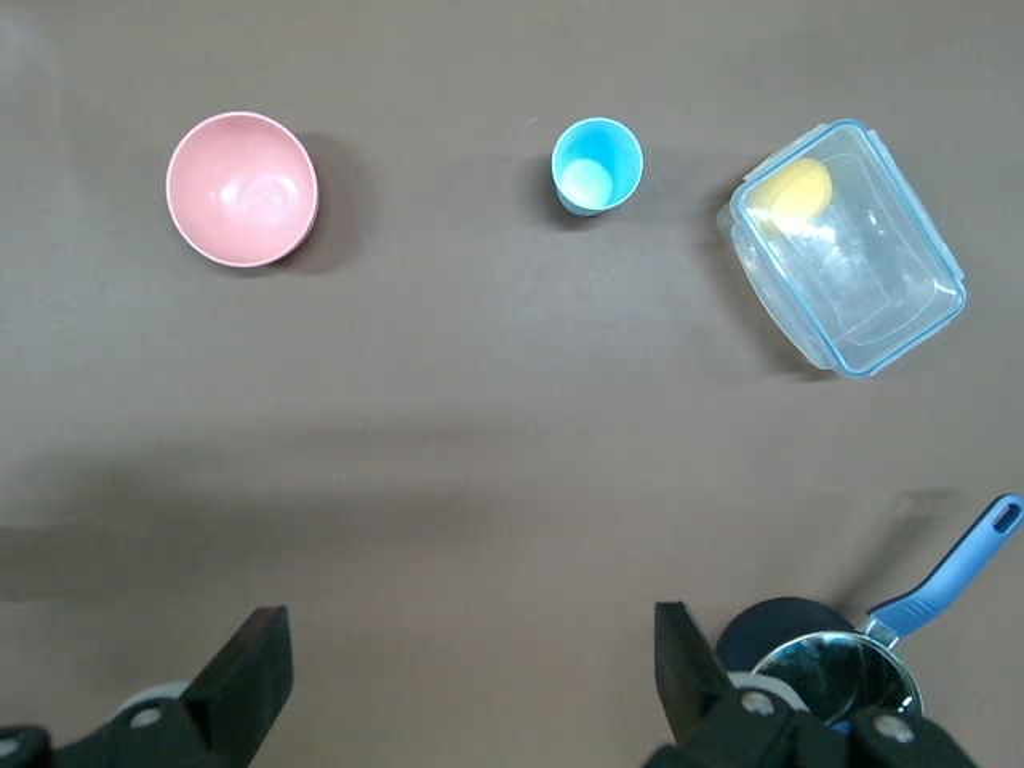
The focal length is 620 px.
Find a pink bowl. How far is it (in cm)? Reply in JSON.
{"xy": [244, 196], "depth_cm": 59.4}
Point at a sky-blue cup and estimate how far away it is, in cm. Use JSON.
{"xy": [599, 156], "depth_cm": 58.2}
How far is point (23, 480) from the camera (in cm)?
62.6
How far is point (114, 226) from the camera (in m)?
0.60
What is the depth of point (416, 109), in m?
0.59
